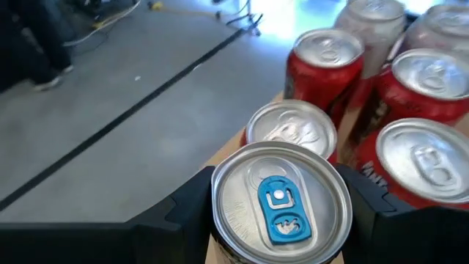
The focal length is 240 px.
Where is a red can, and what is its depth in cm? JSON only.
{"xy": [325, 61], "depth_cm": 18.8}
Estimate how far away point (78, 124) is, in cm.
171.8
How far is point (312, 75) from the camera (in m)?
0.19
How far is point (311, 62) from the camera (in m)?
0.19
